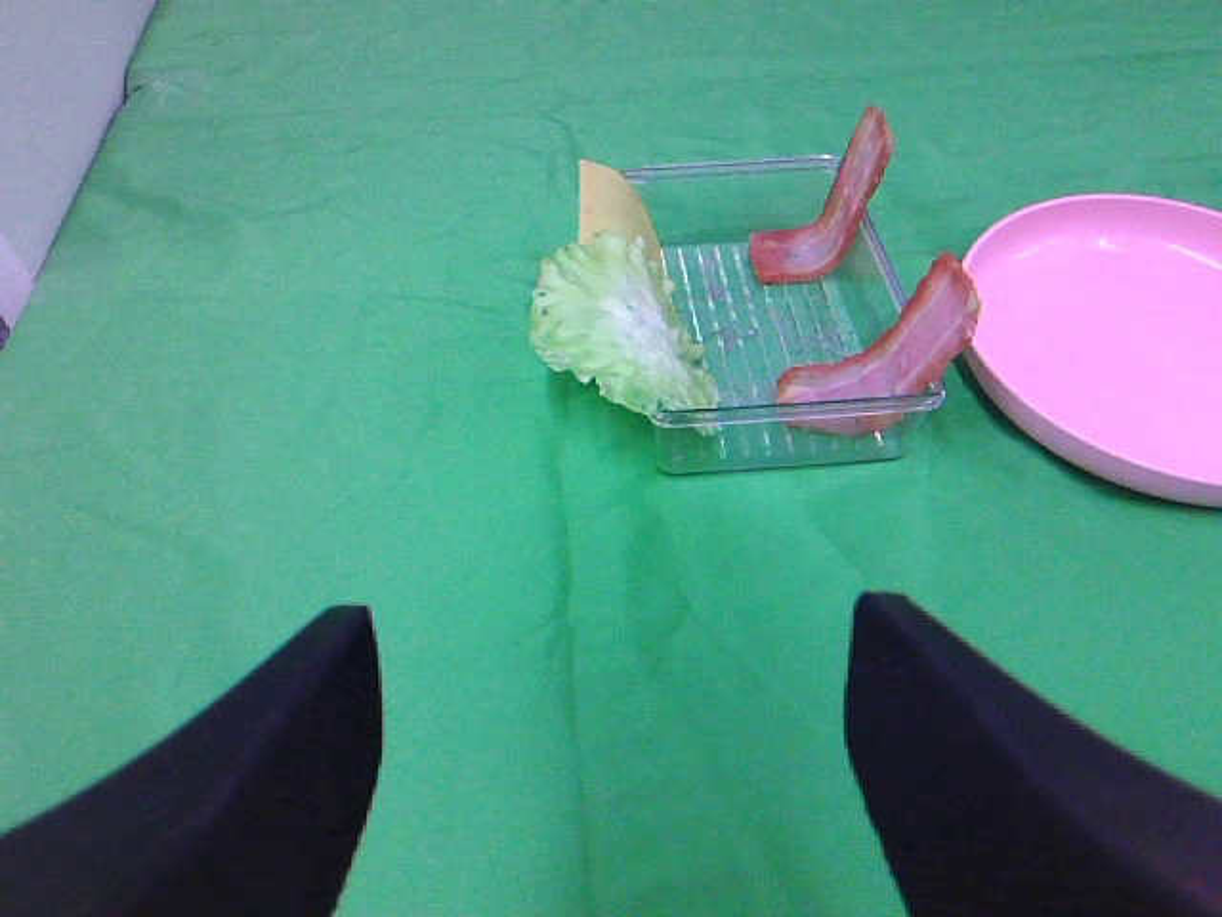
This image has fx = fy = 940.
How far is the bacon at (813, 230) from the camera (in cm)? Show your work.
Real size ~ 10.2 cm
Opposite edges: (767, 282), (894, 140)
Size in the image = sqrt((894 - 767)**2 + (282 - 140)**2) = 191 px
Depth = focal length * real size / size in the image = 940 * 10.2 / 191 = 50.2 cm
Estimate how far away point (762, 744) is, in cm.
36.4
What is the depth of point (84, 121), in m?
0.624
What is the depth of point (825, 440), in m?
0.449
